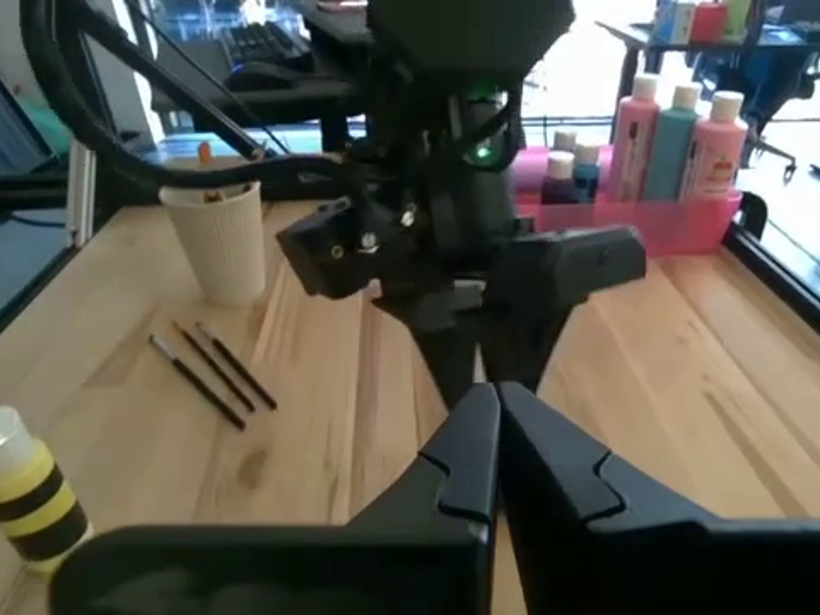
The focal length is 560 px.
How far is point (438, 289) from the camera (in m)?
0.264
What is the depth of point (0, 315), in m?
0.504
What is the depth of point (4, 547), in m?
0.316
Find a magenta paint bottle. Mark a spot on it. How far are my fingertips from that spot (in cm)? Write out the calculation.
Where the fingertips would meet: at (505, 402), depth: about 10.9 cm
Magenta paint bottle: at (720, 135), depth: about 53.8 cm
Ahead = object depth - fingertip depth = 53.8 - 10.9 = 42.9 cm
Right of the fingertips: about 25.1 cm
Down from the fingertips: about -18.6 cm
Total distance = sqrt(ahead^2 + right^2 + down^2) = sqrt(42.9^2 + 25.1^2 + (-18.6)^2) = 53.1 cm
